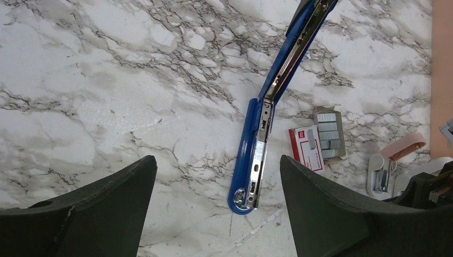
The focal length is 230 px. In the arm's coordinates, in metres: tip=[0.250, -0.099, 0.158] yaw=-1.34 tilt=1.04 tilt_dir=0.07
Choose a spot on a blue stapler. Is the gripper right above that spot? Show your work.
Blue stapler: pixel (266, 103)
Where the gripper would land: (189, 163)
Gap right in the image ≈ 0.091 m
Gap up in the image ≈ 0.075 m
Image right, in the arm's axes = (cos(yaw), sin(yaw)) = (cos(-1.34), sin(-1.34)) = (0.229, -0.973)
Image up, in the arm's axes = (-sin(yaw), cos(yaw)) = (0.973, 0.229)
Move = gap right · image right + gap up · image up = 0.091 · (0.229, -0.973) + 0.075 · (0.973, 0.229) = (0.094, -0.071) m
Target = tip + move = (0.250, -0.099) + (0.094, -0.071) = (0.344, -0.170) m
Distance to move = √(0.094² + (-0.071)²) = 0.118 m
Lined up (within 0.02 m)? 0.118 ≥ 0.02, so no
